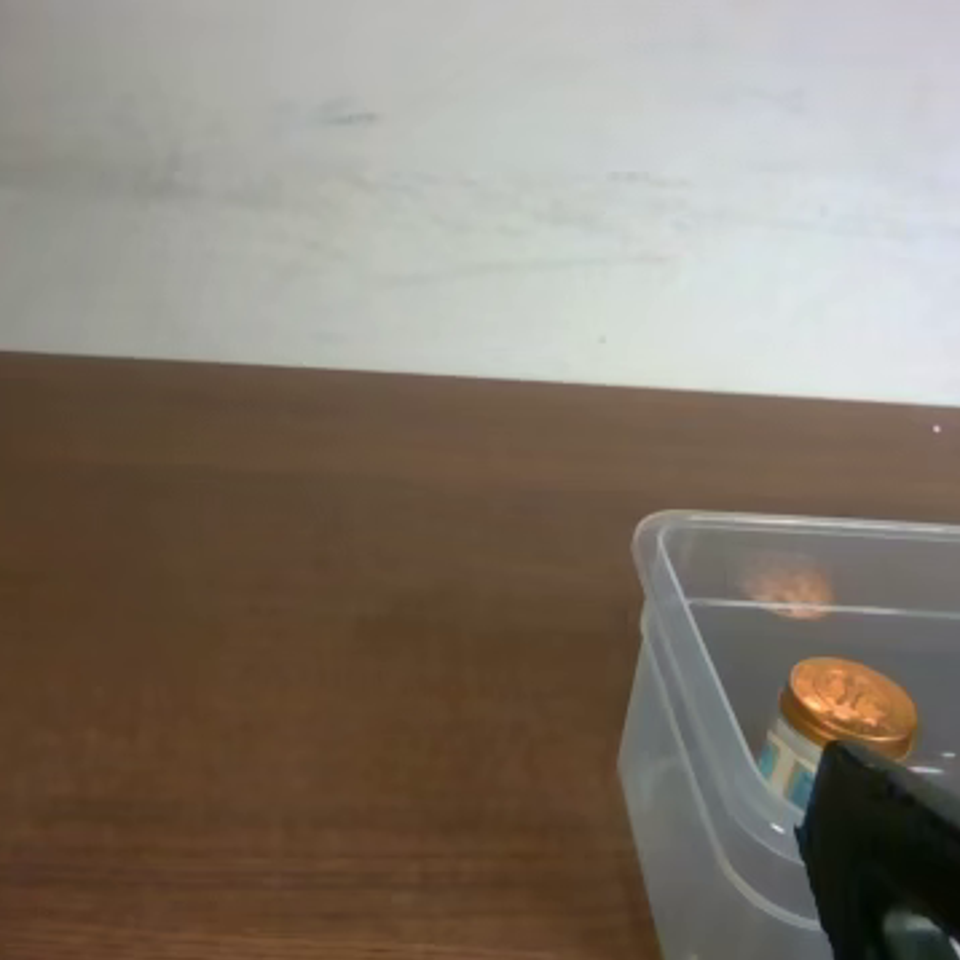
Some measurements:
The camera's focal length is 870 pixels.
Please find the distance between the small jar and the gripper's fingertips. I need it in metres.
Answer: 0.242
